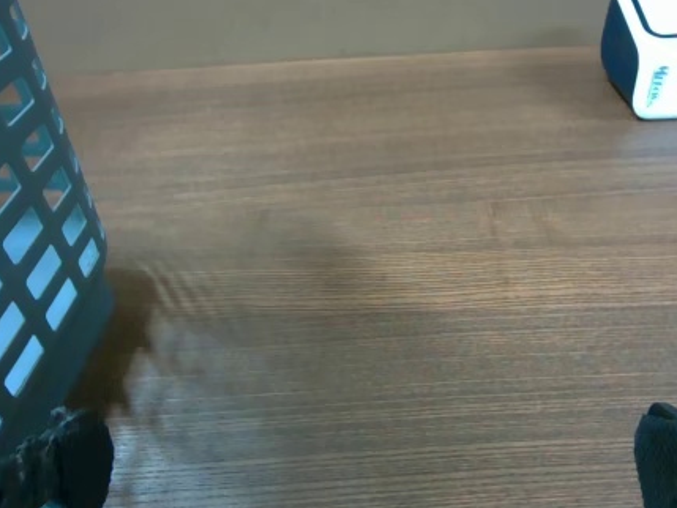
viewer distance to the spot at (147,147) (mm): 484
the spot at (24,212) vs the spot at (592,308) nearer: spot at (24,212)
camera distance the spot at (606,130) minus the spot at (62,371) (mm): 146
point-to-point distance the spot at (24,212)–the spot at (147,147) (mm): 254
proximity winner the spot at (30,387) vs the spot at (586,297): spot at (30,387)
